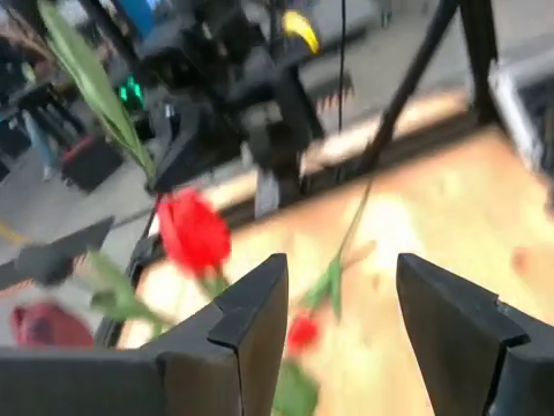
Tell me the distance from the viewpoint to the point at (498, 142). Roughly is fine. Close to 58 centimeters.
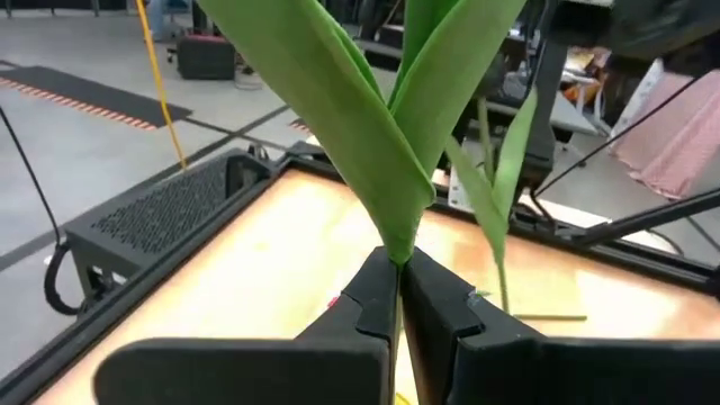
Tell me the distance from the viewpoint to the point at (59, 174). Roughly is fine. Close to 192 centimeters.
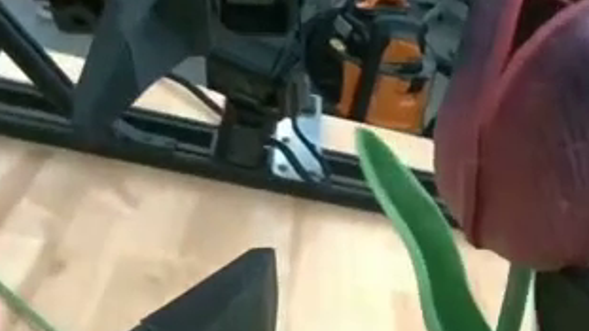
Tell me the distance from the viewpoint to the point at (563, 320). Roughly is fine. Close to 9 centimeters.
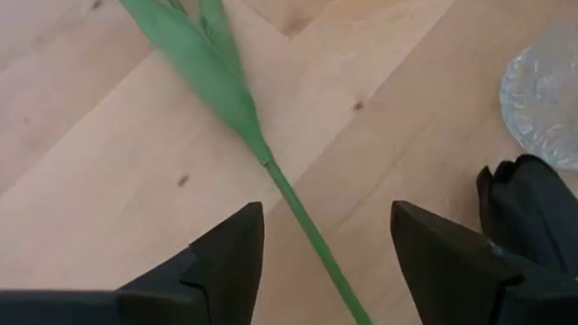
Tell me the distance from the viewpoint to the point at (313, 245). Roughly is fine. Close to 15 centimeters.
